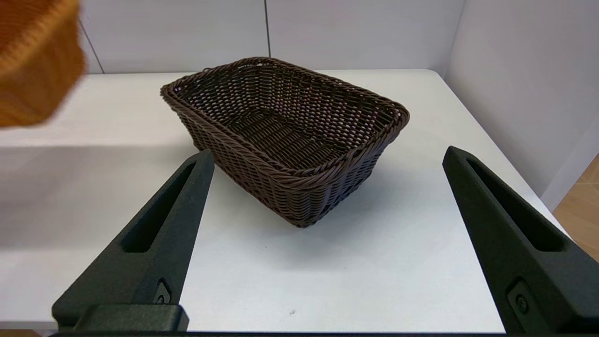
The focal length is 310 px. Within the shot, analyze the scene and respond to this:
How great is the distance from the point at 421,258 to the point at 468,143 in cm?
29.2

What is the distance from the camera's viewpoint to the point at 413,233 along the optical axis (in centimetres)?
38.9

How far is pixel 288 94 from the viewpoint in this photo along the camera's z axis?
550mm

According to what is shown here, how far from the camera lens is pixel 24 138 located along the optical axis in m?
0.581

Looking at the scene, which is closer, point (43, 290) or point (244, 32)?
point (43, 290)

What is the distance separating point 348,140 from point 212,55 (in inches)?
18.00

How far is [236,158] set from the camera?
0.394 meters

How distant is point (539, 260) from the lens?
0.071 metres

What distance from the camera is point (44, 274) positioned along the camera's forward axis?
0.354m

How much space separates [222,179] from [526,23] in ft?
1.853

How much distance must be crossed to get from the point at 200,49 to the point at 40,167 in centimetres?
44.8

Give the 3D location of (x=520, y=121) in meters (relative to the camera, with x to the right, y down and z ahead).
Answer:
(0.426, -0.098, 0.489)

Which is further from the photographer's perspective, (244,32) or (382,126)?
(244,32)

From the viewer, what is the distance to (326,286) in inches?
13.31

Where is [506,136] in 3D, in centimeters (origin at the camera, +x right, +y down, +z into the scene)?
(42.9, -7.8, 52.5)

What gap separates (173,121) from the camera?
60.9 centimetres

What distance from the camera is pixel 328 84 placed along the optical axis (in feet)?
1.574

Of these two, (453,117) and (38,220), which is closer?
(38,220)

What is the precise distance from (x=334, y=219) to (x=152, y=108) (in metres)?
0.475

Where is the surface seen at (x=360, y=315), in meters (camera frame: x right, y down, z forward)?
(0.093, 0.144, 0.312)

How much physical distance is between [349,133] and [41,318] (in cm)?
46.9
